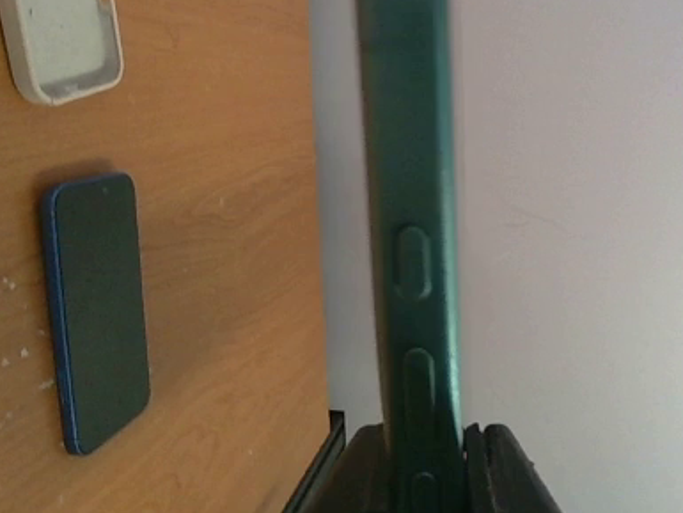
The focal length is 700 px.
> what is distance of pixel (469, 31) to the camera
0.748 metres
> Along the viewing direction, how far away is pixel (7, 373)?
0.344 metres
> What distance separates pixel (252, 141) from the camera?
0.613 metres
